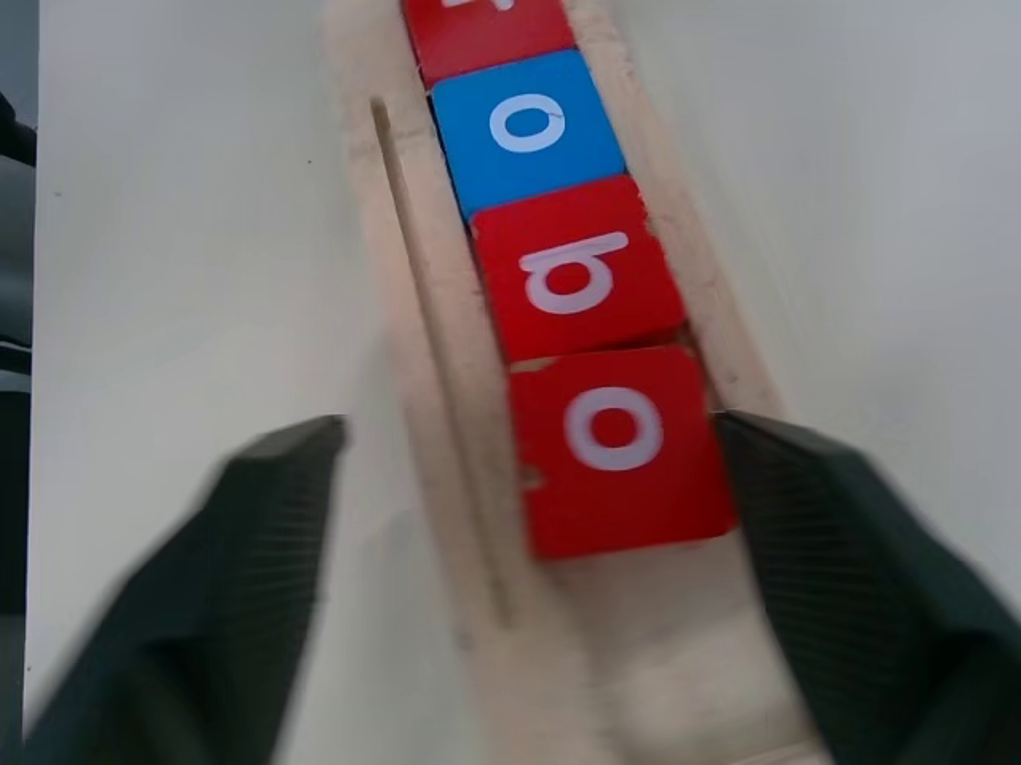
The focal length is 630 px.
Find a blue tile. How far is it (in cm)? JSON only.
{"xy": [527, 131], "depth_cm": 12.1}
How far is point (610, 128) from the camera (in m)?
0.121
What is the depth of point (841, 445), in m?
0.077
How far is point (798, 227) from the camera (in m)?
0.129
